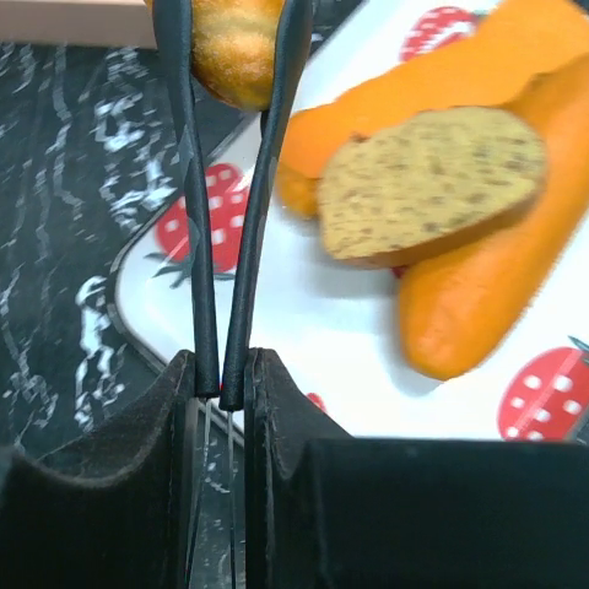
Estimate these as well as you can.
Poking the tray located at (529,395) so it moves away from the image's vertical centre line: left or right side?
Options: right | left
left
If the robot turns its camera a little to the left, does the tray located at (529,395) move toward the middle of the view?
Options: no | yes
no
